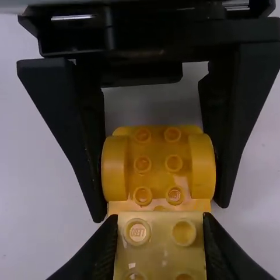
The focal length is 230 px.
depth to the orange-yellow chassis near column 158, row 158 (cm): 10.9
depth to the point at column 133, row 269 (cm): 8.3
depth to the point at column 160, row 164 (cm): 10.8
